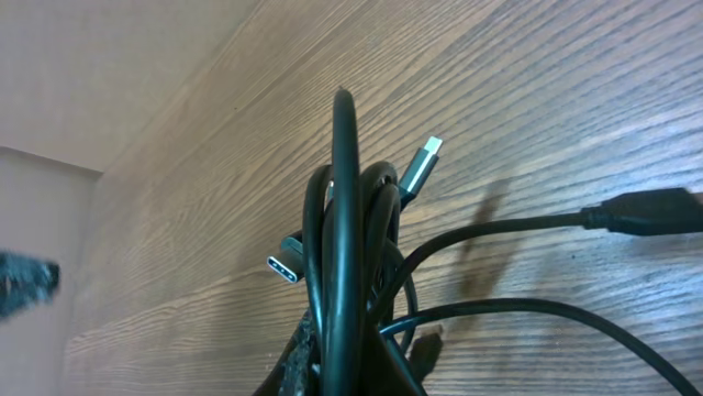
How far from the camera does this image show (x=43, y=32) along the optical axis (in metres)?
0.508

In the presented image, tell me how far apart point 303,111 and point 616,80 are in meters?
0.264

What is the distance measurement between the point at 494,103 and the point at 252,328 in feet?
0.948

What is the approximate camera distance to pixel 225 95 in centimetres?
50.5

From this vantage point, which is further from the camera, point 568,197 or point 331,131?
point 331,131

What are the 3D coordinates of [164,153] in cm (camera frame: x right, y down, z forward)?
(-32.2, -7.4, 62.0)

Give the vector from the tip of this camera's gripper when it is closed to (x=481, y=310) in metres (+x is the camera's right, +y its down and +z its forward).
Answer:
(0.076, 0.030, 0.106)

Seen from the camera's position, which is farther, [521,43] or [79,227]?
[79,227]

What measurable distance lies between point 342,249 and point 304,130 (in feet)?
1.007

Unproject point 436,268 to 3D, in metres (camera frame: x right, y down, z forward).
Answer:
(0.057, 0.047, 0.231)

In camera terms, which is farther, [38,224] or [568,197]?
[38,224]

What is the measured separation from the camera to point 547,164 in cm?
20.1

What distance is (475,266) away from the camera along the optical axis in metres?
0.215

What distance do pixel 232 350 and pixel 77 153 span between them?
0.693 m

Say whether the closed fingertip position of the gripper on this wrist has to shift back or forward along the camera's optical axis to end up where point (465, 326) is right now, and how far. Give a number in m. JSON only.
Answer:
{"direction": "forward", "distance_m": 0.116}

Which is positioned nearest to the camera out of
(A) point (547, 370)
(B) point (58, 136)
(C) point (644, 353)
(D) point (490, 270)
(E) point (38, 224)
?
(C) point (644, 353)

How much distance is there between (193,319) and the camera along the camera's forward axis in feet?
1.381

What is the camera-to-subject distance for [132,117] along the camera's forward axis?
693mm

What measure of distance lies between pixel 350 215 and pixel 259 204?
0.329 metres

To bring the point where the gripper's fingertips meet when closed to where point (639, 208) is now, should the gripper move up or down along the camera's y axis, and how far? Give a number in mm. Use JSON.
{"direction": "up", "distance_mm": 30}

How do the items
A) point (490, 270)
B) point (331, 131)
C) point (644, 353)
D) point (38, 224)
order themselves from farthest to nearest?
point (38, 224) → point (331, 131) → point (490, 270) → point (644, 353)

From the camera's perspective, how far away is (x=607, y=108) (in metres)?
0.187

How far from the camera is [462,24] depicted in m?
0.261

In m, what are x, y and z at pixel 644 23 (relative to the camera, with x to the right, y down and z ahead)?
(0.155, -0.090, 0.185)

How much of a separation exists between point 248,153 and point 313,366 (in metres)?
0.387

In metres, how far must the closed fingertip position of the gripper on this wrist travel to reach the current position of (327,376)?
0.036

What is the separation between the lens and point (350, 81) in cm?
33.0
